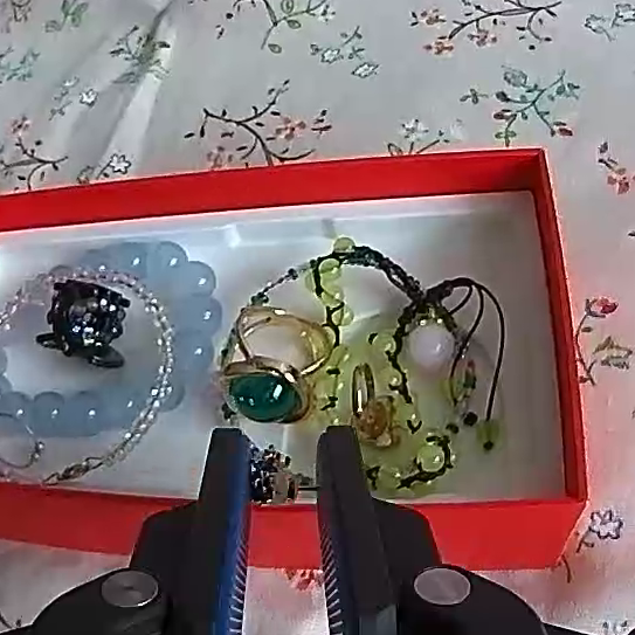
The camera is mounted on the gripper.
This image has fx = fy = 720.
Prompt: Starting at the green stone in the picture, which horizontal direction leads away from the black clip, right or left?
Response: Right

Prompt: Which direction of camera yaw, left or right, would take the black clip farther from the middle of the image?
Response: Right

